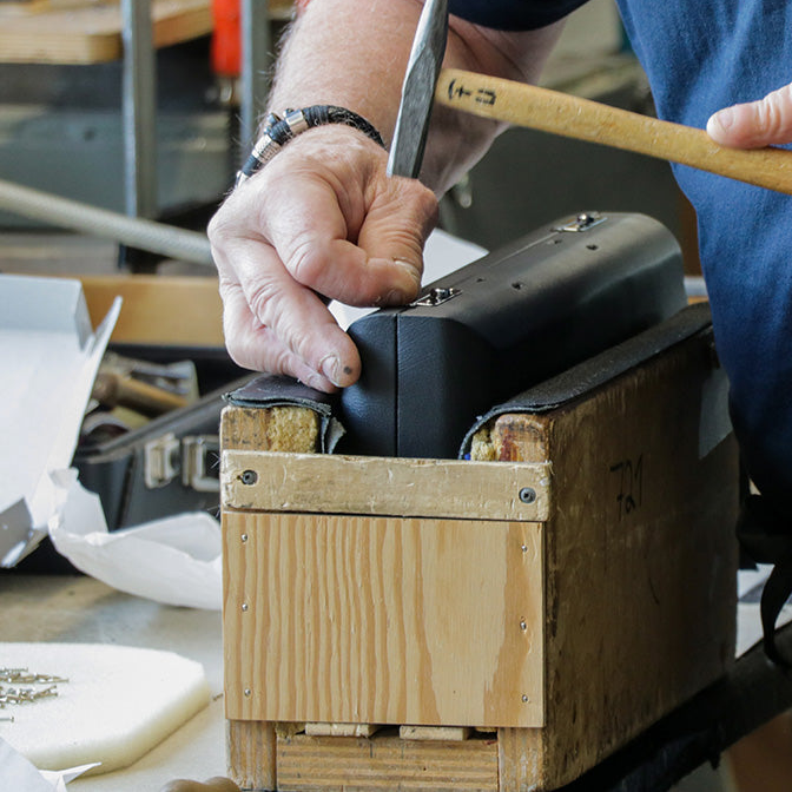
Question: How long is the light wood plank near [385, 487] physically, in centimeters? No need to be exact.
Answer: about 15 cm

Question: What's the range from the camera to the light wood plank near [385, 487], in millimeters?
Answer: about 930 mm

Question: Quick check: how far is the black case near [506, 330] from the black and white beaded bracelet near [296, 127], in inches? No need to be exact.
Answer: about 7 in

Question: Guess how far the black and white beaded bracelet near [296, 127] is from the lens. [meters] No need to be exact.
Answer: about 1.08 m

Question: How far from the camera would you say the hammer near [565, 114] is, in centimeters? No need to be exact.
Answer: about 97 cm

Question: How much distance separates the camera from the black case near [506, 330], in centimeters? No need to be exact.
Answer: about 97 cm

